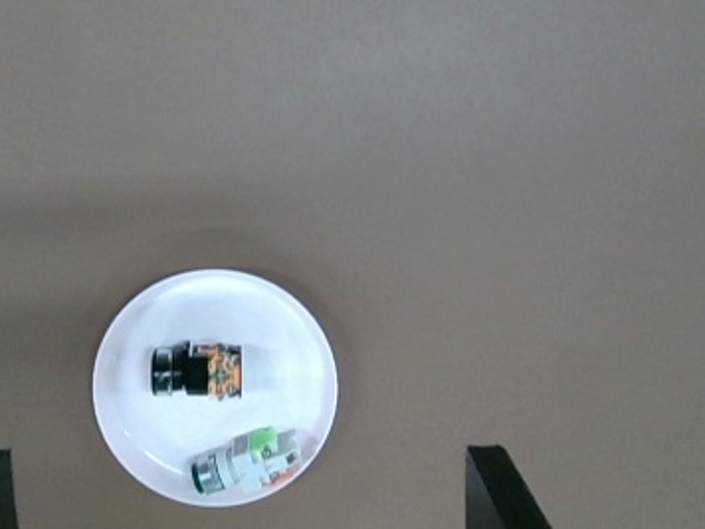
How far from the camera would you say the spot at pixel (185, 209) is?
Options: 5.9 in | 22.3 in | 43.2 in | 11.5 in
22.3 in

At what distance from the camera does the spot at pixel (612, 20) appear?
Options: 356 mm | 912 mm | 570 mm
570 mm

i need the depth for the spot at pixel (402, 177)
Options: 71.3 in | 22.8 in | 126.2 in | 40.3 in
22.8 in

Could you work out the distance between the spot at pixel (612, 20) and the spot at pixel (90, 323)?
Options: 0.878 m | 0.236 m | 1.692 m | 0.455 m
0.455 m

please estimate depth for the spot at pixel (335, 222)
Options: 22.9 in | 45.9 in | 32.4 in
22.9 in

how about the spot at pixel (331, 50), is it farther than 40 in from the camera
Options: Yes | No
No

